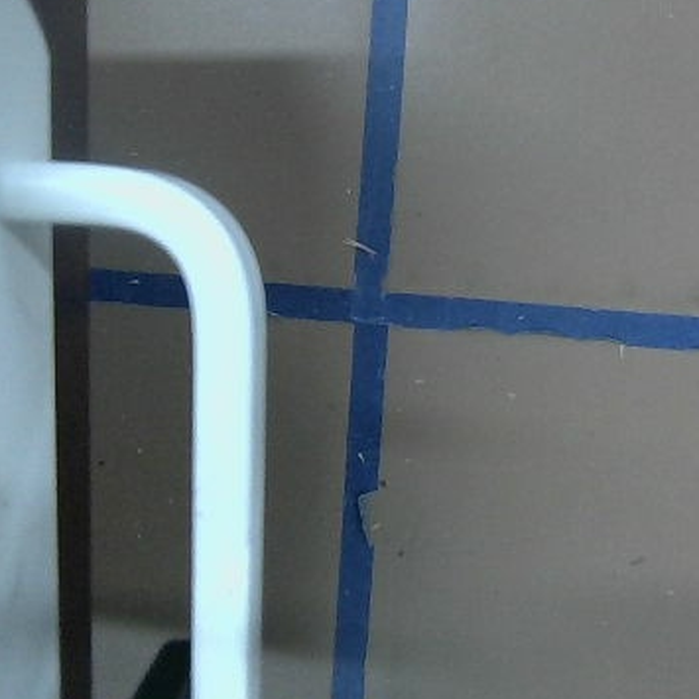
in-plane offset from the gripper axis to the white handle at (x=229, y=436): left 4.0 cm, up 4.4 cm
